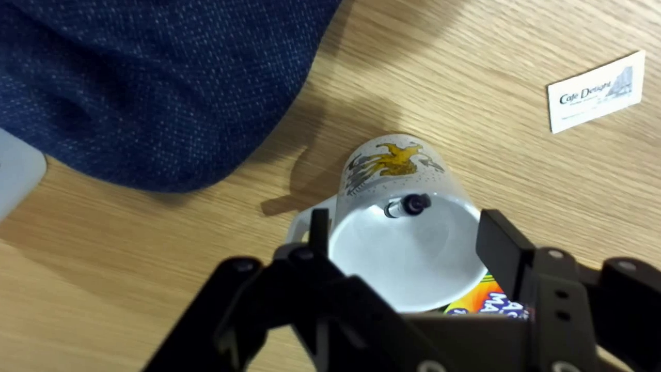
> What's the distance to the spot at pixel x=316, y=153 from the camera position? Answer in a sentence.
The camera is separated from the spot at pixel x=316, y=153 by 0.287 m.
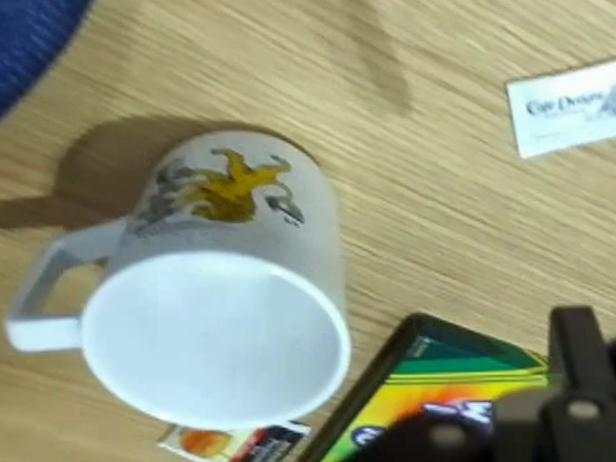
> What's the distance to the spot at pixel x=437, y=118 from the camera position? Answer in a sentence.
The camera is separated from the spot at pixel x=437, y=118 by 0.394 m.
